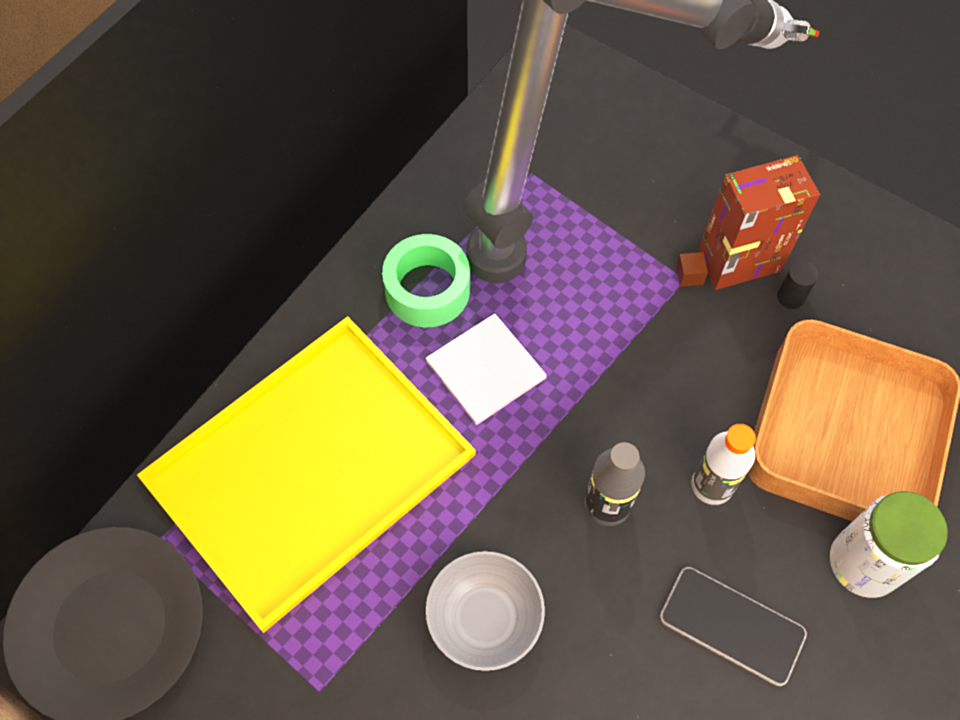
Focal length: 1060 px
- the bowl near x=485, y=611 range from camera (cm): 120
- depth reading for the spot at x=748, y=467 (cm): 117
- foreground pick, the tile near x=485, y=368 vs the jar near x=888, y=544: jar
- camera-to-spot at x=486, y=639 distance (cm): 119
